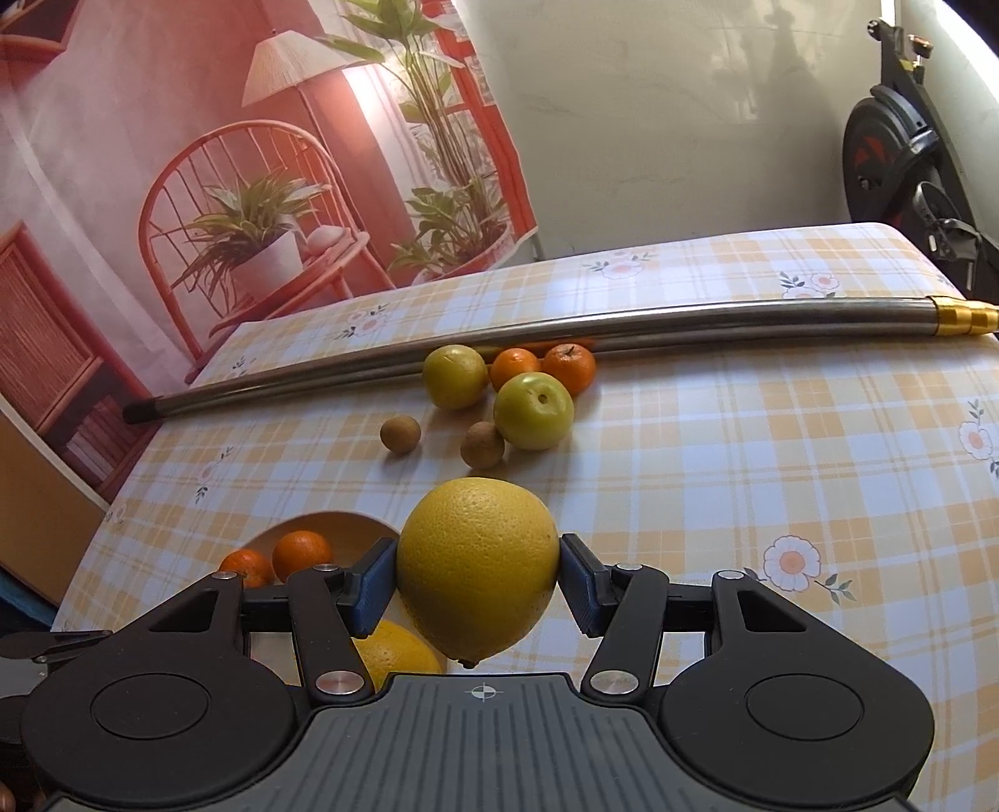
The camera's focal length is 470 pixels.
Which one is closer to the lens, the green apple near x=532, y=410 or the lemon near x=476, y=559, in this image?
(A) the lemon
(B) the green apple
A
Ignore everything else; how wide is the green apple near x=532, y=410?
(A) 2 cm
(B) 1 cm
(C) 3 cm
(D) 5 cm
D
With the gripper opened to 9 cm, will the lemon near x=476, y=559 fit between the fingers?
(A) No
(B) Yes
B
